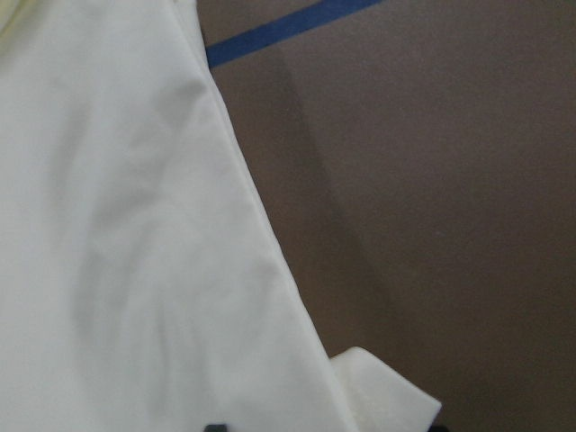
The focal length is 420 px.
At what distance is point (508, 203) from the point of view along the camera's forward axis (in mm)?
155

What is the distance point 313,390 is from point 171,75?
136mm

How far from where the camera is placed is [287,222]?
0.170m

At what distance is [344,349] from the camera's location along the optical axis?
0.162 m

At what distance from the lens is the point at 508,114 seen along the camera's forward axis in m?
0.157

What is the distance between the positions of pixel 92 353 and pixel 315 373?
9.8cm

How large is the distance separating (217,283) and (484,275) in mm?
102

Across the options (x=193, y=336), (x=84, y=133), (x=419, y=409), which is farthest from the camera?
(x=84, y=133)

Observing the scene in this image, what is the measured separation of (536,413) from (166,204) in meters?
0.161

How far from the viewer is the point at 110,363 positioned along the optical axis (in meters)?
0.176

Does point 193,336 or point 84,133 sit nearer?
point 193,336

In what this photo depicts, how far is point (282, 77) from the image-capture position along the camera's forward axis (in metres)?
0.176

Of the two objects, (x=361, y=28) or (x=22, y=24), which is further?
(x=22, y=24)

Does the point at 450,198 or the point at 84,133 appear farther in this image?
the point at 84,133

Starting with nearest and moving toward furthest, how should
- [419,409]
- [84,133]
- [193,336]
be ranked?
[419,409] → [193,336] → [84,133]

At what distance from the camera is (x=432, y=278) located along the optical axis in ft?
0.517

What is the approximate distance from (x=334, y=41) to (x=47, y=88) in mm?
135

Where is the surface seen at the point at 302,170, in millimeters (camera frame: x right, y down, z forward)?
(6, -18, 170)

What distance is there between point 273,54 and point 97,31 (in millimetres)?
84

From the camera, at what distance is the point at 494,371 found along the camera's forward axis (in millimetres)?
151

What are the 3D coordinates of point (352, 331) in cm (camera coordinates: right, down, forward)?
(2.4, 4.5, 16.1)

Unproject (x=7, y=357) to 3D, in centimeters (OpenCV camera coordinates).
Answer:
(-12.8, 6.5, 18.8)

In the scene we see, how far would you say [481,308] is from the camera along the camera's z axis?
0.504 ft
